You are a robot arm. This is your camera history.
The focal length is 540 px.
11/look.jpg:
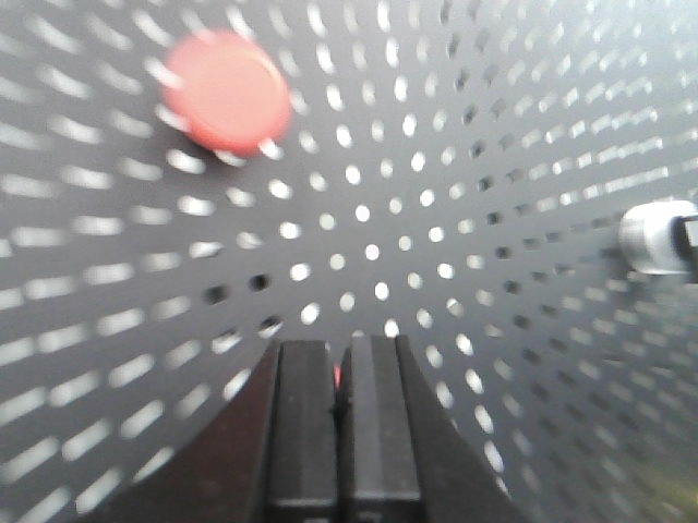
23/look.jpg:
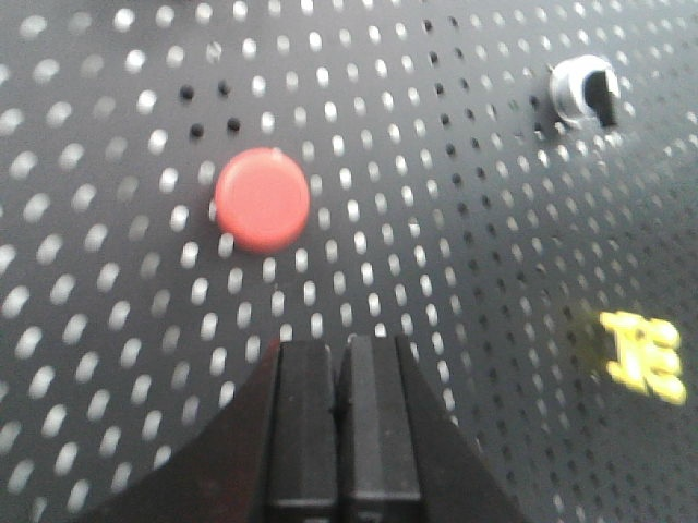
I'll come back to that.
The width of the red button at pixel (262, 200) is 4.1 cm.
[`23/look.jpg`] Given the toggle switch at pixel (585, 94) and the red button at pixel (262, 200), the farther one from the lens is the toggle switch.
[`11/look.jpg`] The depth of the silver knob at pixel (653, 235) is 26.0 cm.
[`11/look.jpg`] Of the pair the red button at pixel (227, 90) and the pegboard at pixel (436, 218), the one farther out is the pegboard.
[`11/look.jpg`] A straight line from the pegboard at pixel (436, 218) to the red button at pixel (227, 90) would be 10.2 cm long.
